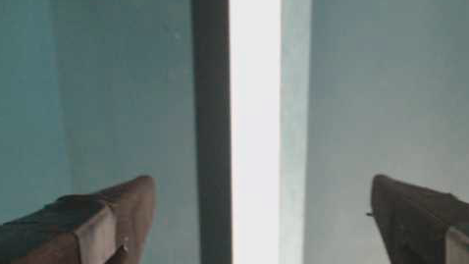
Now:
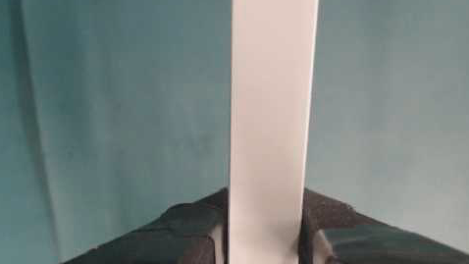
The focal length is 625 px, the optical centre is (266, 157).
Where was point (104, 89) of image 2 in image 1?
out of view
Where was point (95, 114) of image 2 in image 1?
out of view
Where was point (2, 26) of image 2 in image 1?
out of view
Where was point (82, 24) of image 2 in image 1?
out of view
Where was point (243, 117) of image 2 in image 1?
moved
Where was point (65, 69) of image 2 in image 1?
out of view
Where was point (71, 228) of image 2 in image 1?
out of view
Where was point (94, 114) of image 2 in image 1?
out of view
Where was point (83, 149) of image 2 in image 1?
out of view
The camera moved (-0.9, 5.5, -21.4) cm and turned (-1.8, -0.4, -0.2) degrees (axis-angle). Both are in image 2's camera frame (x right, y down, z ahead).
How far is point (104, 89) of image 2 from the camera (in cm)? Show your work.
Same point in image 1: out of view, so can't triangulate
Depth by eye ≈ 44.6 cm
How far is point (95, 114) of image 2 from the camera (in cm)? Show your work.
Same point in image 1: out of view, so can't triangulate
Depth by eye ≈ 45.3 cm
